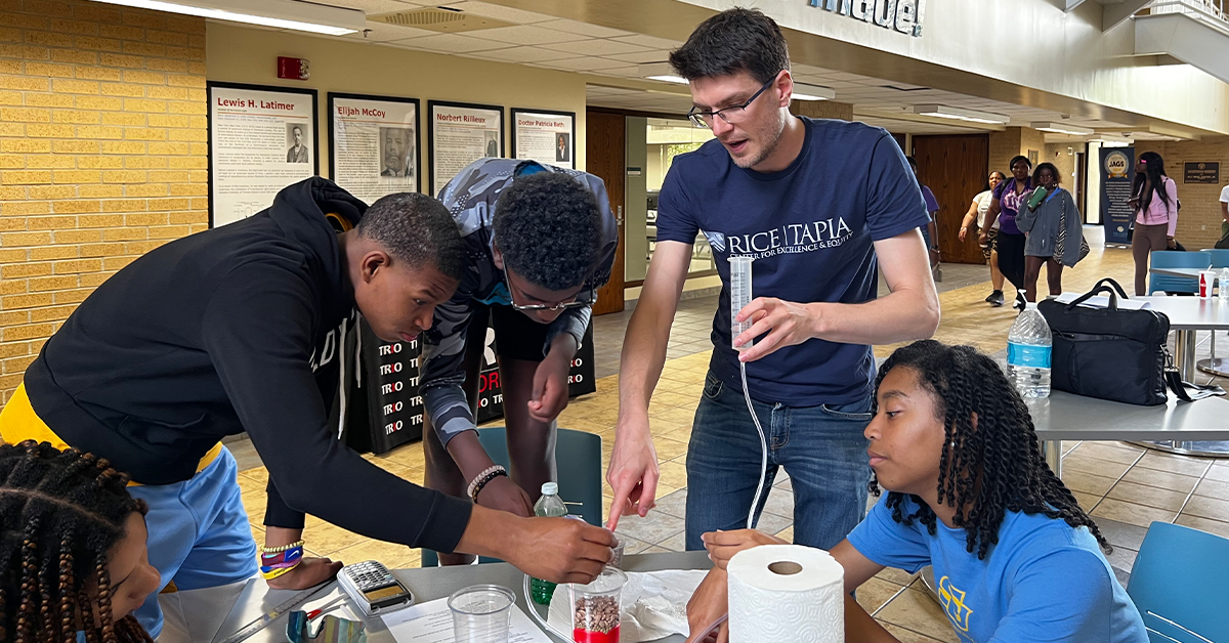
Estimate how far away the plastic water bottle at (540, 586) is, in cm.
175.6
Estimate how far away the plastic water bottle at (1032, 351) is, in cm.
338.9
